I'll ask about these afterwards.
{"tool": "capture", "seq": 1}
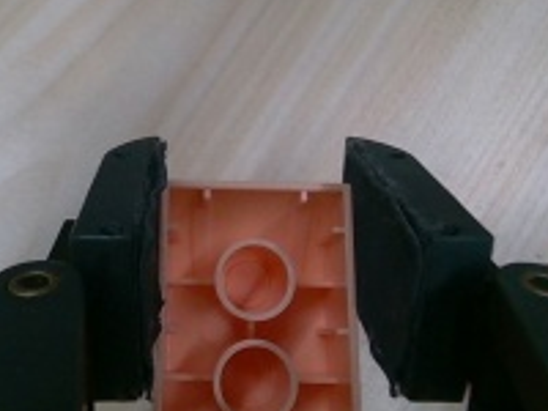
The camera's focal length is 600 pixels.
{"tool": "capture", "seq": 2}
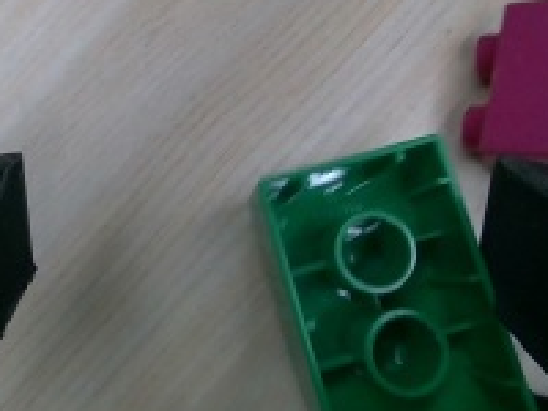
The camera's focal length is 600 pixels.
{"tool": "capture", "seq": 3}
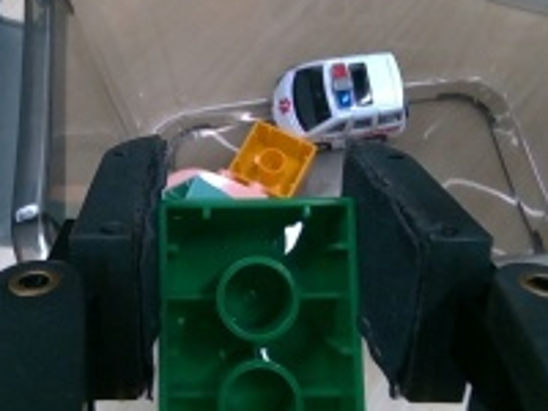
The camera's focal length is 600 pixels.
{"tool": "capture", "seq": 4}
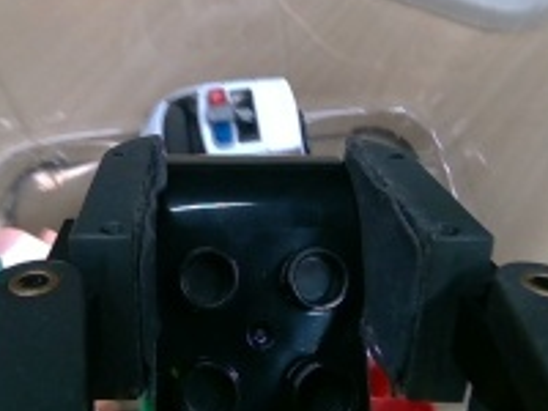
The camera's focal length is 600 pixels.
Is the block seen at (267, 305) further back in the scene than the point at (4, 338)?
yes

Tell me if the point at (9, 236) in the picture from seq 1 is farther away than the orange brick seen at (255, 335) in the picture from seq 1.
yes

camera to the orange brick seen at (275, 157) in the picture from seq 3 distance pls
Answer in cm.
28.5

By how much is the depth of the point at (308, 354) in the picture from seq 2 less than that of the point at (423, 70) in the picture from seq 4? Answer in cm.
18.3

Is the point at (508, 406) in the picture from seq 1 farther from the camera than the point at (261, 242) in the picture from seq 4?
no

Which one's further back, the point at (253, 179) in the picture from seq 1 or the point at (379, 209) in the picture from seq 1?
point at (253, 179) in the picture from seq 1

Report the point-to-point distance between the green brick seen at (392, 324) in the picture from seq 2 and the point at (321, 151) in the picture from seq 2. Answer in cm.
3.9

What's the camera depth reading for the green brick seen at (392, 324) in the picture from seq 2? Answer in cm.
10.2

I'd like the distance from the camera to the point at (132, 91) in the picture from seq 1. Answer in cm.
14.3

